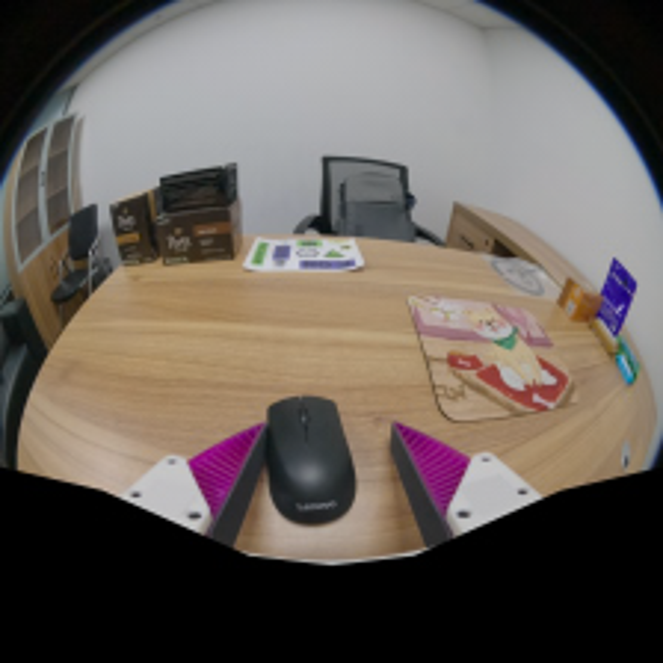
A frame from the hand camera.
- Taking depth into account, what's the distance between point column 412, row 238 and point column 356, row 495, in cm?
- 105.1 cm
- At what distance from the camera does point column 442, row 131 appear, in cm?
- 114.2 cm
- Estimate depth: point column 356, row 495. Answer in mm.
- 162 mm
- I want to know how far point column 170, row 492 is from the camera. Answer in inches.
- 2.7 in
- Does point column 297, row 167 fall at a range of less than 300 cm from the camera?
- Yes
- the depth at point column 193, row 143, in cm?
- 111.6 cm
